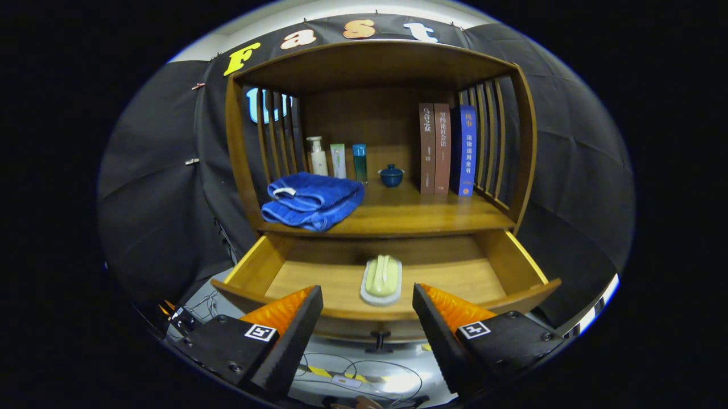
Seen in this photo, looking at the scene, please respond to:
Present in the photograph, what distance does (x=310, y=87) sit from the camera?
405 mm

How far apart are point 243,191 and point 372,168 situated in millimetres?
426

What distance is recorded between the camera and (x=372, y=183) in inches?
22.56

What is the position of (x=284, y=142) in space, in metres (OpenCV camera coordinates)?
(-0.227, -0.216, 0.437)

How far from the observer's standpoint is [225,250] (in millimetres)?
1165

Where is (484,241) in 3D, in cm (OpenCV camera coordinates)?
(27.8, 7.9, 37.7)

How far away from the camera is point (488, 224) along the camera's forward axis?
0.30m

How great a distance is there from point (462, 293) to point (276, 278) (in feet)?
1.25

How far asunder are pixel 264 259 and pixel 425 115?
0.51m

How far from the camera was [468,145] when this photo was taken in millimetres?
372

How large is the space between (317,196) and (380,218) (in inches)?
5.09

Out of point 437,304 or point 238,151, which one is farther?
point 238,151

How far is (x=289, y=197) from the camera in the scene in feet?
1.19

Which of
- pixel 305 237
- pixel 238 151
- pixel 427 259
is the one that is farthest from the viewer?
pixel 305 237

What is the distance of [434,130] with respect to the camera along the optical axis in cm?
38.0

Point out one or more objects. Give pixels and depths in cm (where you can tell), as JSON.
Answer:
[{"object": "wooden cabinet", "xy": [526, 142]}, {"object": "small dark blue lidded cup", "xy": [392, 175], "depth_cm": 48.7}, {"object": "pulled-out drawer", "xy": [515, 266], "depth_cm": 24.7}, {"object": "white dish", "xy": [381, 280]}, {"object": "folded blue towel", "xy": [313, 199], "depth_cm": 34.5}, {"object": "countertop", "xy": [409, 218], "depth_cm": 35.1}]

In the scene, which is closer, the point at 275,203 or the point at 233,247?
the point at 275,203

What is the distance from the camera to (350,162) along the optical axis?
0.60m
